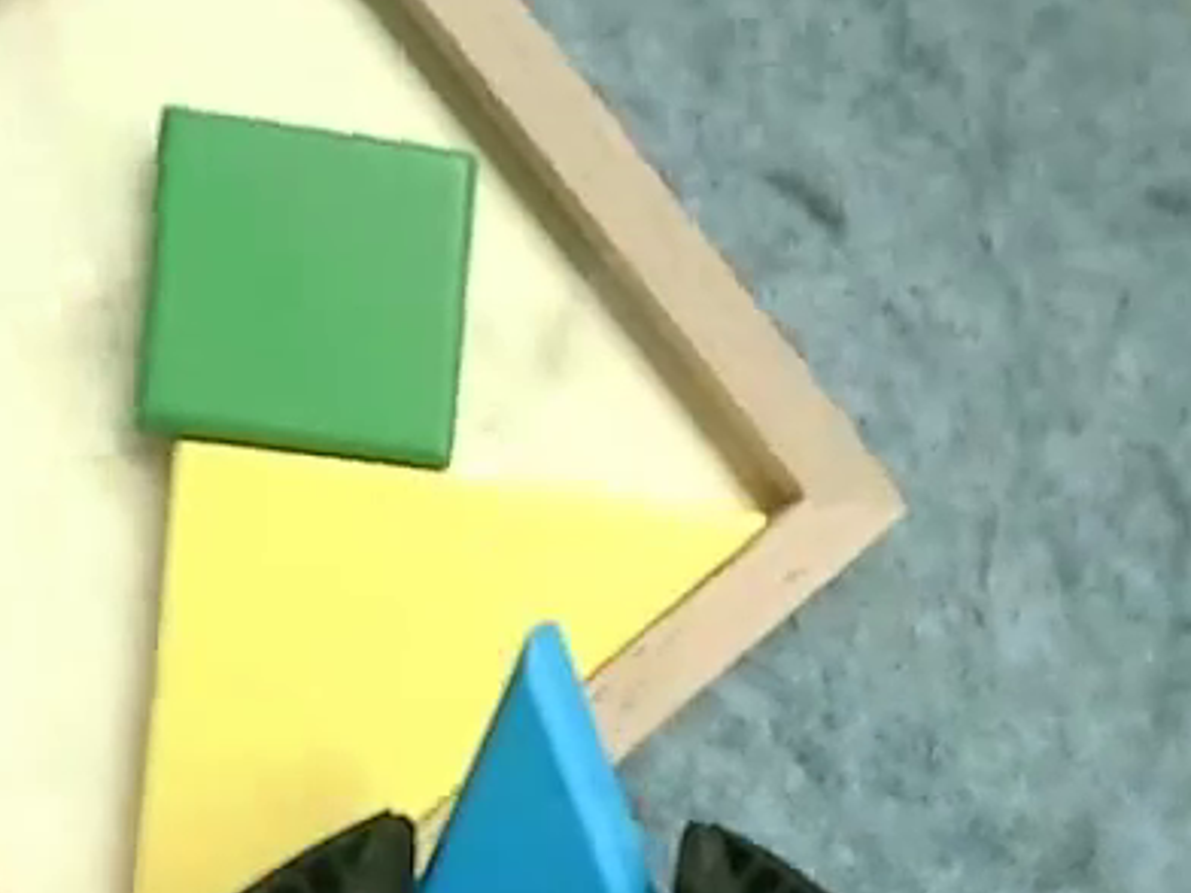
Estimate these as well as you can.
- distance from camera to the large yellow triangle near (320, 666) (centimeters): 15.3
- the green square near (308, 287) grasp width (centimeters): 3.5
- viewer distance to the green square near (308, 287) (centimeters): 15.2
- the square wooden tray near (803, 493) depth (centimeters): 16.3
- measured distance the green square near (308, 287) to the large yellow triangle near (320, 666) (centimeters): 4.2
